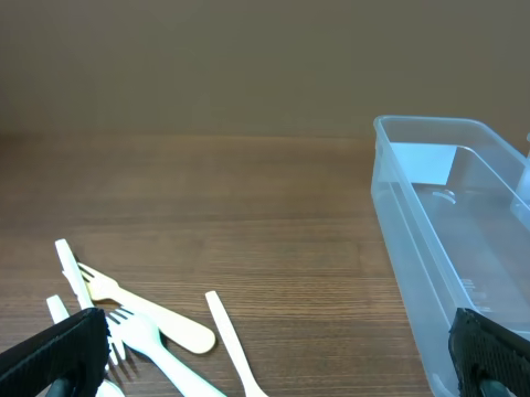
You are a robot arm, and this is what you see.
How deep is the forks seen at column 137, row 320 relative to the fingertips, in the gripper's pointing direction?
The along-axis distance from the fingertips to the forks seen at column 137, row 320 works out to 0.136 m.
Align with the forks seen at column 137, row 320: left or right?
In this image, the forks seen at column 137, row 320 sit on the gripper's left.
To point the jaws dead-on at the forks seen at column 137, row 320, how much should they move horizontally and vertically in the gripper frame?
Aligning the claw with the forks seen at column 137, row 320 in the gripper's own frame takes 0.111 m to the left and 0.134 m down.
